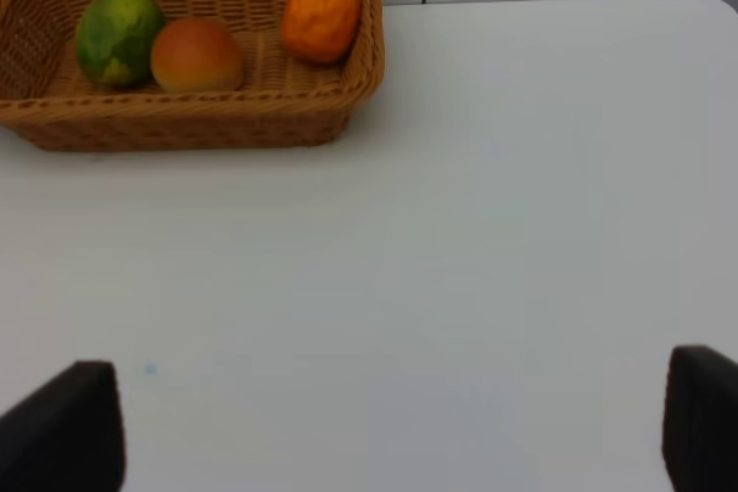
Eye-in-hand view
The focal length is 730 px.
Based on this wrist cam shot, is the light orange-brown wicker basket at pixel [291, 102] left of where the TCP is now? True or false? True.
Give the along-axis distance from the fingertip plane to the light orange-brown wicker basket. 0.371 m.
